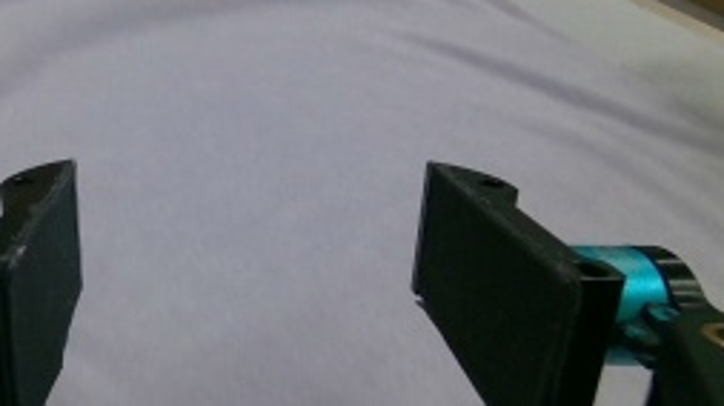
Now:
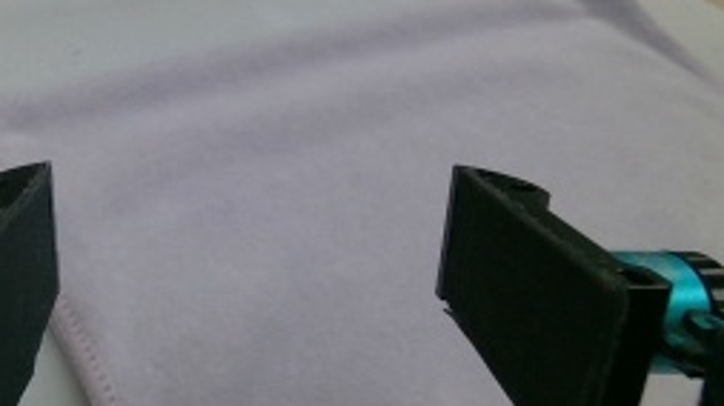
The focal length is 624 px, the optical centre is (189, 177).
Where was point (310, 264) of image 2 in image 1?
[161, 135]
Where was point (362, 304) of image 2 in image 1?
[204, 161]
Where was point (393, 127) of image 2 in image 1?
[245, 41]
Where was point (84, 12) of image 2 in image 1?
out of view
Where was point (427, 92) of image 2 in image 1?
[278, 17]
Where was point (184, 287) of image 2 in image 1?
[47, 151]
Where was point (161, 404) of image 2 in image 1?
hidden
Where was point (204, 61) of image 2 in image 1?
out of view
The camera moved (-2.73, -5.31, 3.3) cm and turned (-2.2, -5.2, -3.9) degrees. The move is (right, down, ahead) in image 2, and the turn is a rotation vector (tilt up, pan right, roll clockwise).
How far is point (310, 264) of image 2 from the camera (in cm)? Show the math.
Match in image 1: (161, 135)
Lens distortion: small
Without the rotation = (161, 135) rotated by (2.2, 5.2, 3.9) degrees = (221, 111)
Disparity in y = 111 − 264 = -153 px
Pixels from centre = 111 − 177 = -66 px
Depth = (focal length × move down − pixels from centre × move ahead) / disparity = (624 × (-5.31) − (-66) × 3.3) / (-153) = (-3313.44 − (-217.8)) / (-153) = -3095.64 / (-153) = 20.2 cm
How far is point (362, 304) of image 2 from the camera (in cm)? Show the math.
Match in image 1: (204, 161)
Lens distortion: small
Without the rotation = (204, 161) rotated by (2.2, 5.2, 3.9) degrees = (263, 140)
Disparity in y = 140 − 304 = -164 px
Pixels from centre = 140 − 177 = -37 px
Depth = (focal length × move down − pixels from centre × move ahead) / disparity = (624 × (-5.31) − (-37) × 3.3) / (-164) = (-3313.44 − (-122.1)) / (-164) = -3191.34 / (-164) = 19.5 cm
